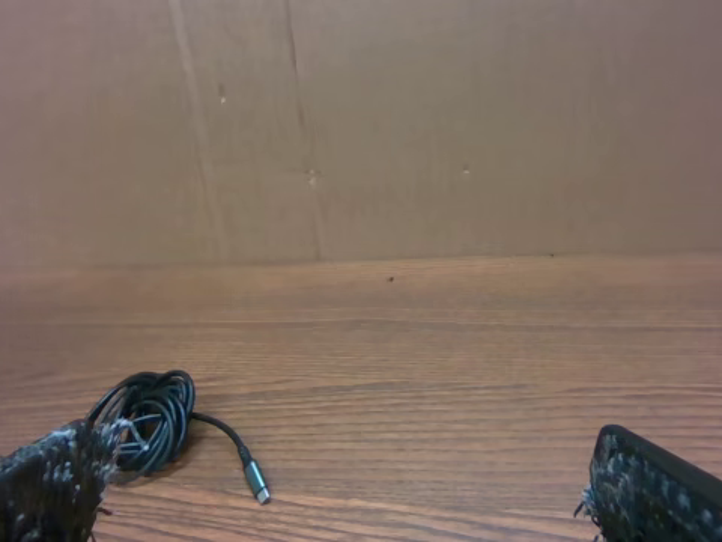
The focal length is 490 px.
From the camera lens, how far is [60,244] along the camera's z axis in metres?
0.72

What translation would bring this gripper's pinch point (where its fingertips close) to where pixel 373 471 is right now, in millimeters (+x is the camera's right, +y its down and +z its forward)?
(10, 100, 232)

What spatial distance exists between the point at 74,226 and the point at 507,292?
0.61 m

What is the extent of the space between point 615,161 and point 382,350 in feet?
1.13

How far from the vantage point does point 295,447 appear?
1.163ft

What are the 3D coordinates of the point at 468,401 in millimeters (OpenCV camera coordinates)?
(83, 101, 379)

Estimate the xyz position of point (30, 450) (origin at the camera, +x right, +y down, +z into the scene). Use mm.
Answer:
(-51, 28, 74)

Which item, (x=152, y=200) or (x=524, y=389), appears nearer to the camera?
(x=524, y=389)

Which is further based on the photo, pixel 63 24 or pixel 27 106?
pixel 27 106

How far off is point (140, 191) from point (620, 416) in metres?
0.62

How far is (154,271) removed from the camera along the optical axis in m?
0.70

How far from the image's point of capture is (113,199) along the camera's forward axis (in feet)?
2.22

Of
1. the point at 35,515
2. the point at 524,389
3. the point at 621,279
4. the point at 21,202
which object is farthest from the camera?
the point at 21,202

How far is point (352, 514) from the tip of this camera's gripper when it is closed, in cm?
23.3

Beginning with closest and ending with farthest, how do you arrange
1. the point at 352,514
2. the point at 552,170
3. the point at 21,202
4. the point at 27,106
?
the point at 352,514 < the point at 552,170 < the point at 27,106 < the point at 21,202

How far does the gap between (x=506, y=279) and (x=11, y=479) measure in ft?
1.76

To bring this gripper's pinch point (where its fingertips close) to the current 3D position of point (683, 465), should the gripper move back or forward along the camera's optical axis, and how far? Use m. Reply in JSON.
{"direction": "back", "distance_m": 0.020}

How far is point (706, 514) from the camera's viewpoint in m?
0.07

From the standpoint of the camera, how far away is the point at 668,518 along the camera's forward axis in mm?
74

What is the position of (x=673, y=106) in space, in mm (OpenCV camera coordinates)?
(332, -175, 516)

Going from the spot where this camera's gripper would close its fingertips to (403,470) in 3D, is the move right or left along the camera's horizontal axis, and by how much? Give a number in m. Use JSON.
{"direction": "right", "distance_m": 0.030}

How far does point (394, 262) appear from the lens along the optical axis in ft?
2.08

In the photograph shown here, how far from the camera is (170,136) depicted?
0.62m

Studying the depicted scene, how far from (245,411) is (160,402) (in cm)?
6.8

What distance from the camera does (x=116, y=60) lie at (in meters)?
0.60

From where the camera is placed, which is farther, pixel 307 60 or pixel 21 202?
pixel 21 202

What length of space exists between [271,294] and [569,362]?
338 millimetres
